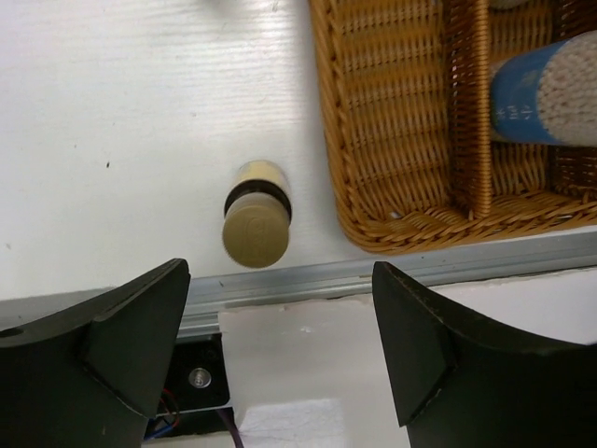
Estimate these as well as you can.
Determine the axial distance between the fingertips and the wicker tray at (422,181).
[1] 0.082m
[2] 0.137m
2
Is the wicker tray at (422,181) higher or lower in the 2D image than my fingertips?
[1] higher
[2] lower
1
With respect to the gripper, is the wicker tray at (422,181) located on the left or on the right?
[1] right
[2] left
1
